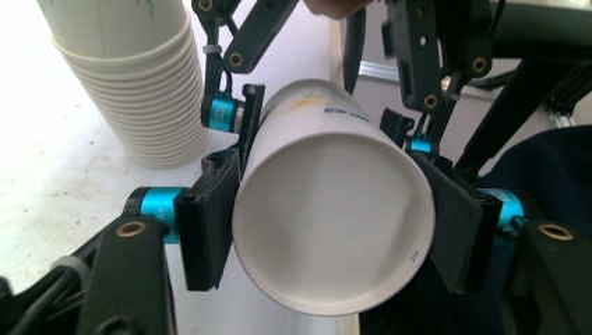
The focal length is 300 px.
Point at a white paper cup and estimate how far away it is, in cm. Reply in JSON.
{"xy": [334, 218], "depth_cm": 8.2}
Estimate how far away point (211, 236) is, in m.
0.078
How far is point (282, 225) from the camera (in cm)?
8.2
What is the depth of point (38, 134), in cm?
24.6
